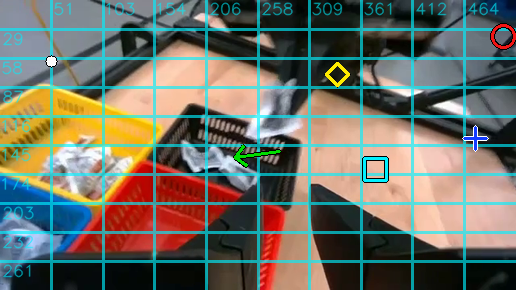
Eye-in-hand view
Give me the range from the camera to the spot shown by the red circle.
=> The estimated depth of the spot shown by the red circle from the camera is 434.1cm.
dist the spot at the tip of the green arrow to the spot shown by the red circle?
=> Going straight from the spot at the tip of the green arrow to the spot shown by the red circle covers 603.9cm.
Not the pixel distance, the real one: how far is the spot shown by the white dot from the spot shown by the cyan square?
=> Going straight from the spot shown by the white dot to the spot shown by the cyan square covers 203.5cm.
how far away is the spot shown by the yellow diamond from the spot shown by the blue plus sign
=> A string stretched from the spot shown by the blue plus sign to the spot shown by the yellow diamond would measure 32.5cm.
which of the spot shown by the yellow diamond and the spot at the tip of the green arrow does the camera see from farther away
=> Of the spot shown by the yellow diamond and the spot at the tip of the green arrow, the one sitting further away is the spot shown by the yellow diamond.
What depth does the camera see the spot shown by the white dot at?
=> In this image, the depth of the spot shown by the white dot is roughly 164.7cm.
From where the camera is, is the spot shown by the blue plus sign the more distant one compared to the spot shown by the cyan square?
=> yes
